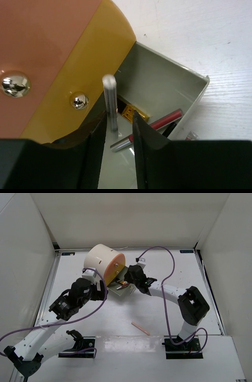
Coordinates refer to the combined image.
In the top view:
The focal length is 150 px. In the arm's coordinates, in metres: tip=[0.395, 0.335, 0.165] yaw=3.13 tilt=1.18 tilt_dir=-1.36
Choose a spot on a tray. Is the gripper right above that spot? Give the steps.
Tray: at (165, 79)
Where the gripper would land: (154, 121)
Gap right in the picture ≈ 0.025 m
Gap up in the picture ≈ 0.061 m
Picture right, in the arm's axes = (cos(yaw), sin(yaw)) = (cos(3.13), sin(3.13)) = (-1.000, 0.012)
Picture up, in the arm's axes = (-sin(yaw), cos(yaw)) = (-0.012, -1.000)
Move = gap right × picture right + gap up × picture up = 0.025 × (-1.000, 0.012) + 0.061 × (-0.012, -1.000) = (-0.026, -0.061) m
New position = tip + move = (0.395, 0.335) + (-0.026, -0.061) = (0.369, 0.274) m
Length of the move = √((-0.026)² + (-0.061)²) = 0.066 m
Lined up (within 0.02 m)? 0.066 ≥ 0.02, so no
